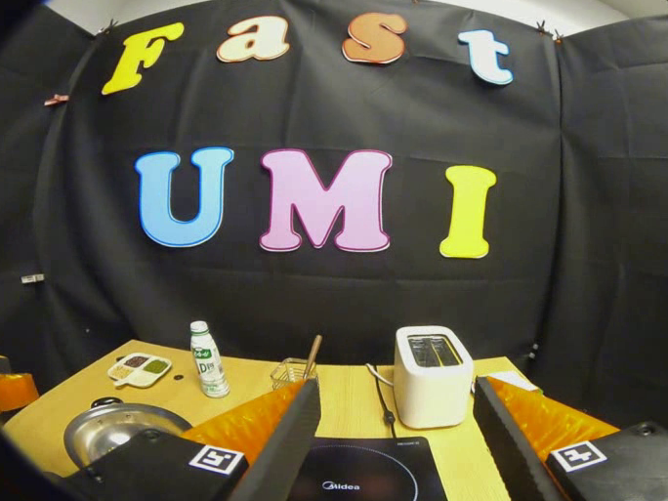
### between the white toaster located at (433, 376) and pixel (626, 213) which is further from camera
Pixel (626, 213) is farther.

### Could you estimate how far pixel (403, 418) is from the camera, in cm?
I'd estimate 49 centimetres.

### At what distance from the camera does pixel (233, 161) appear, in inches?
It's about 34 inches away.

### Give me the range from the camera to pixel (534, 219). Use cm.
86 centimetres from the camera.

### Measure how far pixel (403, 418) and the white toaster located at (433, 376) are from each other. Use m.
About 0.13 metres, straight-line.

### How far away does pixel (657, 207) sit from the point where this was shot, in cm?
Roughly 49 centimetres.

